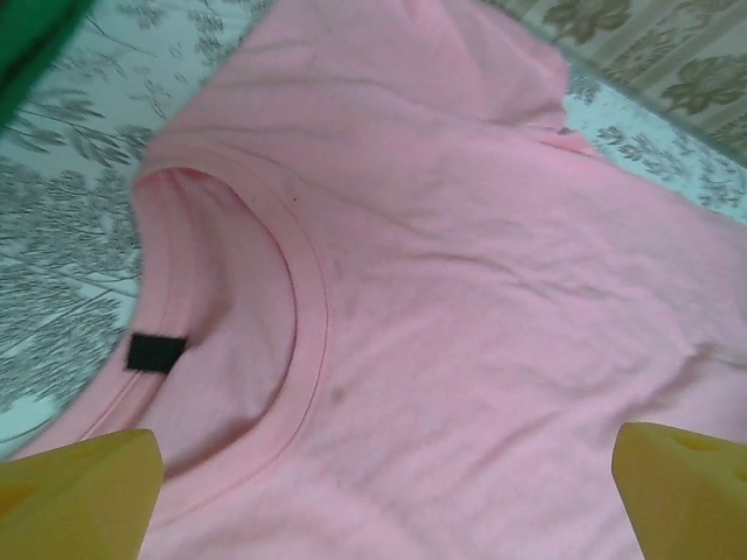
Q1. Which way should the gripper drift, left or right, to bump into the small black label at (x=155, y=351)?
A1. left

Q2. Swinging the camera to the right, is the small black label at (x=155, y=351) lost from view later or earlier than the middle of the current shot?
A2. earlier

